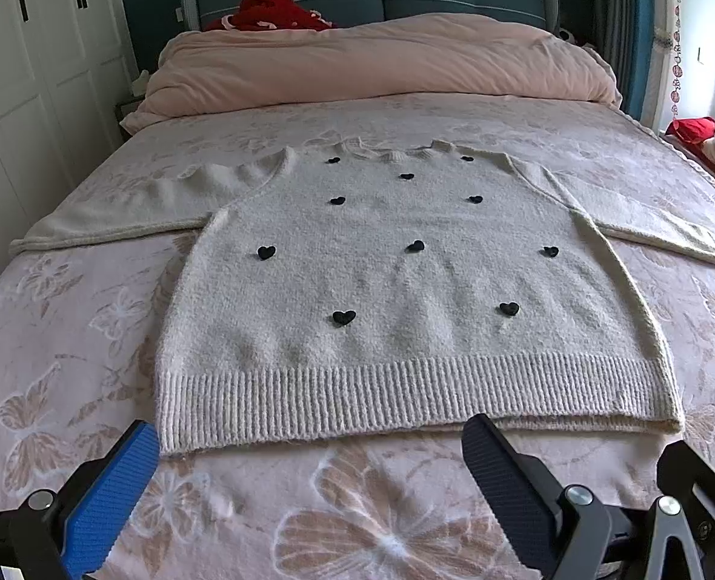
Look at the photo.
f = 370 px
Prompt: What distance is the spot at pixel (599,286) from the camera at, in cm?
Response: 37.3 centimetres

Prompt: Identify whichever of the folded pink duvet at (382,69) and the cream knit sweater at (406,305) lies farther from the camera.
Response: The folded pink duvet

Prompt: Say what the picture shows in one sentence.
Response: The picture shows a light knit sweater laid out on a bed, with robot gripper fingers in the foreground.

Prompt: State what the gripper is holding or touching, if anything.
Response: The gripper does not appear to be holding anything.

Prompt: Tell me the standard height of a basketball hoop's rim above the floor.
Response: A standard basketball rim is 10 feet above the floor.

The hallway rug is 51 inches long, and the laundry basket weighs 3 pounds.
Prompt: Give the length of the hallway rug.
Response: The hallway rug is 51 inches long.

Prompt: Distance from camera to the spot at pixel (508,398): does it exceed 10 centimetres?
Response: Yes

Prompt: Is the spot at pixel (511,30) further away from the camera than the bed at (370,535)?
Response: Yes

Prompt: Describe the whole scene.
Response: A cream knit sweater with small black hearts is spread flat on a bed with a butterfly-patterned cover, and a pink duvet is bunched up near the headboard. White paneled doors stand on the left, and curtains hang on the right. Dark gripper fingers, one showing a blue pad, reach in from the bottom of the view.

